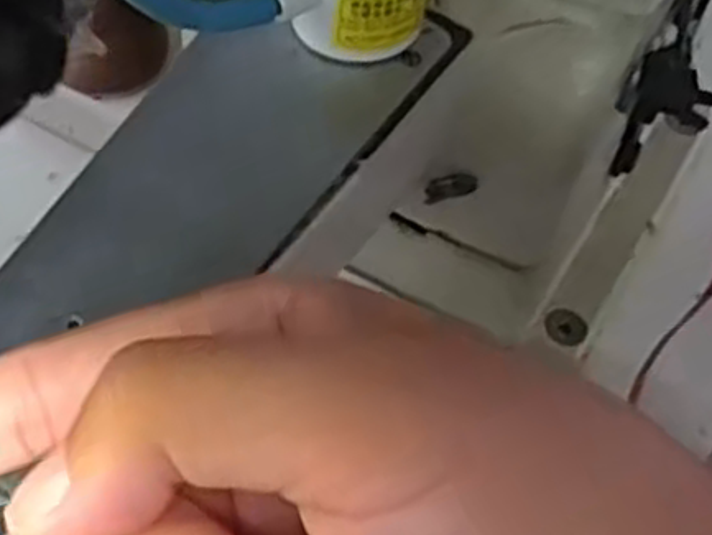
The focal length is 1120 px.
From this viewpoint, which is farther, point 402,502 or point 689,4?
point 689,4

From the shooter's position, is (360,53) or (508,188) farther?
(508,188)

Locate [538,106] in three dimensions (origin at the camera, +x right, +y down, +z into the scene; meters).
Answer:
(0.052, -0.046, 0.330)

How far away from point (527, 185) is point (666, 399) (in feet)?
0.39

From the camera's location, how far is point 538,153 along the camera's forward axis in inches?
13.50

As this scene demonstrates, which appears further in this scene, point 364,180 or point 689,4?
point 689,4

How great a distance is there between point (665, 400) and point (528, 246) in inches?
3.73

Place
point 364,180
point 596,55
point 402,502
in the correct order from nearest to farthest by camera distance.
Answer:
point 402,502 → point 364,180 → point 596,55

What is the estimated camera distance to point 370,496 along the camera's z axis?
153 millimetres

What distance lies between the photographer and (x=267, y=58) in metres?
0.30

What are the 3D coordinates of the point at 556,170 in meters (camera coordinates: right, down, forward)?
(0.059, -0.029, 0.345)

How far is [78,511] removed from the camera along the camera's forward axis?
0.16m

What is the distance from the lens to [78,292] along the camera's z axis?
25.0cm

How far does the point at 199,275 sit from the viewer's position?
0.843ft

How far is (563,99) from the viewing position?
0.33 m

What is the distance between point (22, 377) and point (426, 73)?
151 millimetres

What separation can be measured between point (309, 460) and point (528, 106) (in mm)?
200

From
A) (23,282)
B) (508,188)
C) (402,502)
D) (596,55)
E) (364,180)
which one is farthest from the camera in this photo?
(508,188)

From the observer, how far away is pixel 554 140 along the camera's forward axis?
337mm

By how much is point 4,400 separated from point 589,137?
0.672 ft

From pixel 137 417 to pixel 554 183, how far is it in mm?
220

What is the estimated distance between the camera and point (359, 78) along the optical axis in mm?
298

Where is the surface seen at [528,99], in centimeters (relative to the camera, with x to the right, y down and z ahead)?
(4.9, -4.8, 33.0)
